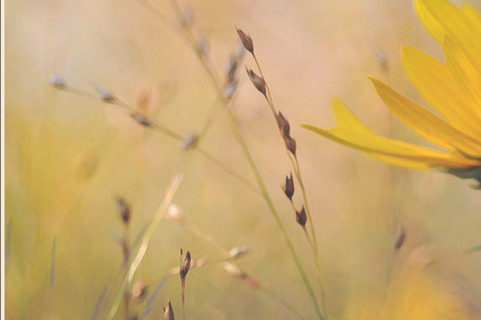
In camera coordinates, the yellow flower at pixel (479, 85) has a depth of 117 millimetres.
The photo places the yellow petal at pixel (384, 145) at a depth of 116 millimetres.
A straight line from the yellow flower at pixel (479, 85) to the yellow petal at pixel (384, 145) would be 21 millimetres long.
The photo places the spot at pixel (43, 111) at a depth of 170 millimetres.
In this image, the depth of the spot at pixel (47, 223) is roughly 163 millimetres.
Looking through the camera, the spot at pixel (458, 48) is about 117 millimetres away.
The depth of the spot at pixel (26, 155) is 166 millimetres.
